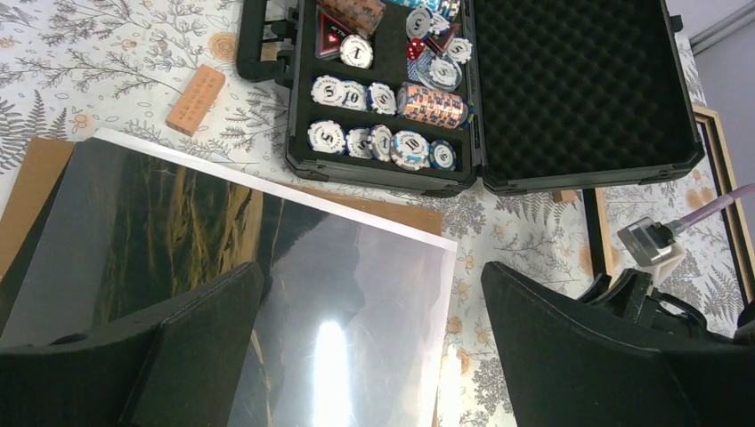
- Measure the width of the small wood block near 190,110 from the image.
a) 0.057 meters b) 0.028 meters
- b
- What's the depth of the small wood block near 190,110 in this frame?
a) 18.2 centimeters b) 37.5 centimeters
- b
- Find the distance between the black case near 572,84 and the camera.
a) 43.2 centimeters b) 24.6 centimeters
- a
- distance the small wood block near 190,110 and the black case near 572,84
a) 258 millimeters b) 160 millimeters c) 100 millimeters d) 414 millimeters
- d
